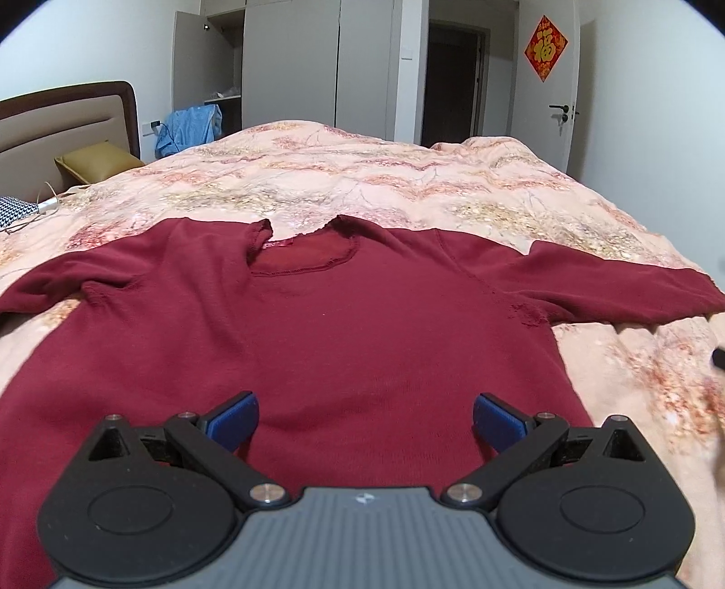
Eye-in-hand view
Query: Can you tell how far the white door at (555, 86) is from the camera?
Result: approximately 1.660 m
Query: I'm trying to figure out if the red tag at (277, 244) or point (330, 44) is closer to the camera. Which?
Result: the red tag at (277, 244)
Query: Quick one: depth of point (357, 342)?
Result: approximately 0.209 m
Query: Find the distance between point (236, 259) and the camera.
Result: approximately 0.281 m
